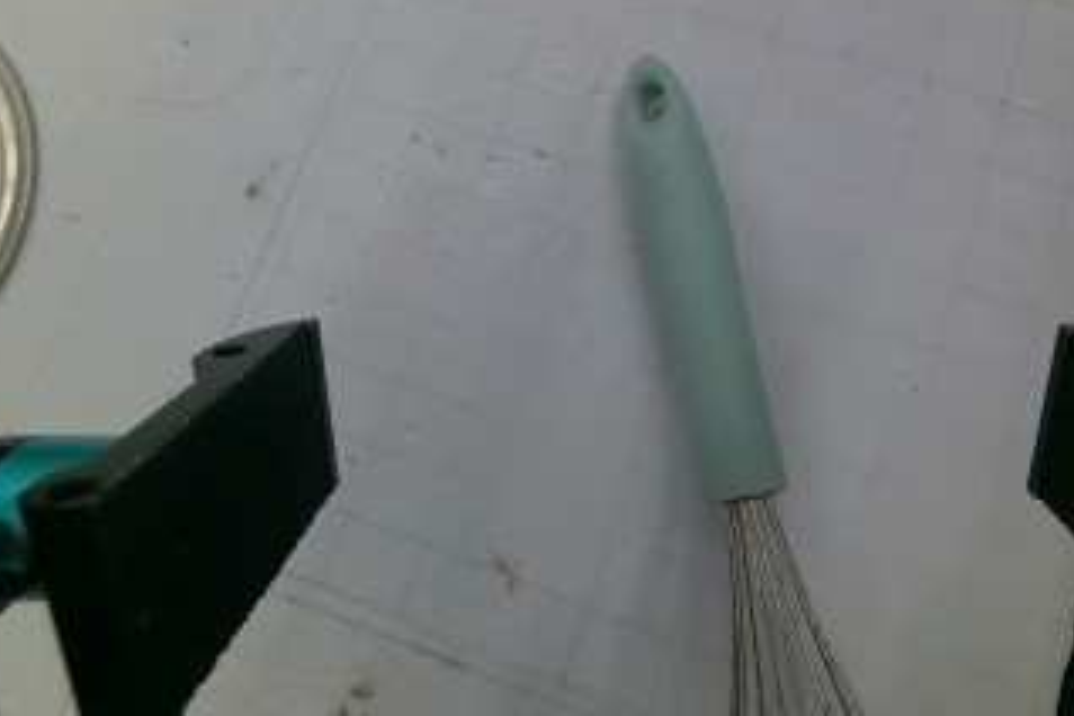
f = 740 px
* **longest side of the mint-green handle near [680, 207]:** 0.124 m
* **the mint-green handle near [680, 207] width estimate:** 0.023 m
